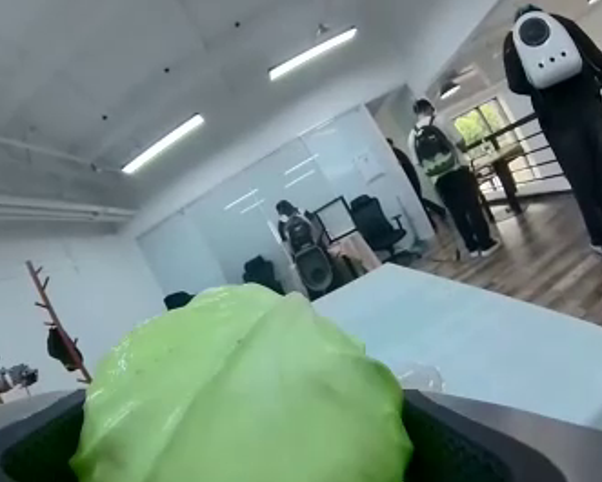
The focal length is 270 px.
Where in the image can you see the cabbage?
[240,444]

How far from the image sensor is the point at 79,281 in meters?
2.558

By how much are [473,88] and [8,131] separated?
21.043 ft

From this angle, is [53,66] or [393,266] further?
[53,66]

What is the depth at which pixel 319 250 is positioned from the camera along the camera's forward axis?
2791mm

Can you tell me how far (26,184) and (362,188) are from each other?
4.464m

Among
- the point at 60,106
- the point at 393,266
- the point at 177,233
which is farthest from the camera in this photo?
the point at 177,233

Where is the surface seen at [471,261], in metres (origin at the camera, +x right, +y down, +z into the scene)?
(1.757, 0.185, 2.688)

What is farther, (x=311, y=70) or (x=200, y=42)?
(x=311, y=70)

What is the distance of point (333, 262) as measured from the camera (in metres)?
2.976

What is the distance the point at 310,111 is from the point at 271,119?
0.595 m

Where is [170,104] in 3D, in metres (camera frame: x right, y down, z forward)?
(-1.726, -1.919, 3.298)

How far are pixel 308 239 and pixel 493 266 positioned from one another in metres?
1.771

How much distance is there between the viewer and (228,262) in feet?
12.995

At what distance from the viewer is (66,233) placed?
2.695 metres

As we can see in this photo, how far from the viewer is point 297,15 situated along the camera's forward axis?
10.484ft

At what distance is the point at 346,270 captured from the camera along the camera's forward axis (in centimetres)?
335.3

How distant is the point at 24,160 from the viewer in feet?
6.848
